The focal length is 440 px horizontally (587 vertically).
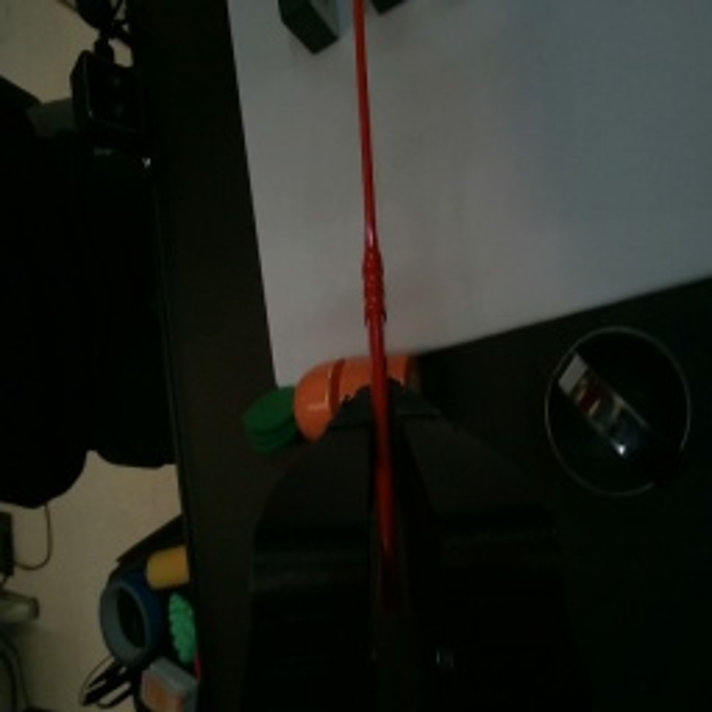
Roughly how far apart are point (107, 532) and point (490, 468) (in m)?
1.693

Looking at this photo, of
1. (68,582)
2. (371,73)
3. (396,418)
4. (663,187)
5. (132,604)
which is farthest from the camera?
(68,582)

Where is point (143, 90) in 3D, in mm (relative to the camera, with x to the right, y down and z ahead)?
(-179, -166, 358)

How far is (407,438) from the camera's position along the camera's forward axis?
10.3cm

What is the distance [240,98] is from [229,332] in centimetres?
12.9

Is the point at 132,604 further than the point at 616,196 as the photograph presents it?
Yes

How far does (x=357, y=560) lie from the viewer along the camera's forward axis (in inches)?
2.78

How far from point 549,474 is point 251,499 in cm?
20.0

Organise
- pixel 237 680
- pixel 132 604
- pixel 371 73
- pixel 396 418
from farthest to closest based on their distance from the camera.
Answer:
pixel 132 604 → pixel 237 680 → pixel 371 73 → pixel 396 418

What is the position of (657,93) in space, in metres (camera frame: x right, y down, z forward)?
(0.140, -0.093, 0.201)

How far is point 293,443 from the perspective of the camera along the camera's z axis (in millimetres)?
296

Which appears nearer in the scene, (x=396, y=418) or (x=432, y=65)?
(x=396, y=418)

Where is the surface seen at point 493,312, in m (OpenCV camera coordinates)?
(0.073, -0.018, 0.235)

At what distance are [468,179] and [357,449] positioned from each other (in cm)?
17.9

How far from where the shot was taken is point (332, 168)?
0.281 metres

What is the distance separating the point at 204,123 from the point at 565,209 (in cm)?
26.4

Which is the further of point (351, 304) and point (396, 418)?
point (351, 304)

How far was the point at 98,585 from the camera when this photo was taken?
1488 millimetres

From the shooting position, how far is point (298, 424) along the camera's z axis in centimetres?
25.9

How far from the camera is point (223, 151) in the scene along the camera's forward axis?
32.5 centimetres

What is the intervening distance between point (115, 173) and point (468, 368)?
2.070 feet

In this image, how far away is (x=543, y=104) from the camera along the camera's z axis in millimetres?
223

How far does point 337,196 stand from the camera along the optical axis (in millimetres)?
279
